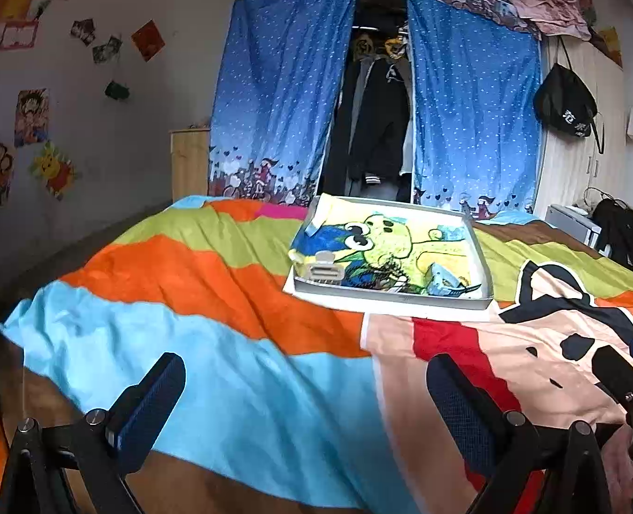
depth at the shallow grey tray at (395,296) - 44.6 cm
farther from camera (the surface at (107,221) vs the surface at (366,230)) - the surface at (107,221)
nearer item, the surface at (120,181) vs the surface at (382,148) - the surface at (382,148)
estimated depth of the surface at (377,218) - 62.7 cm
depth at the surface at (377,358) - 33.8 cm
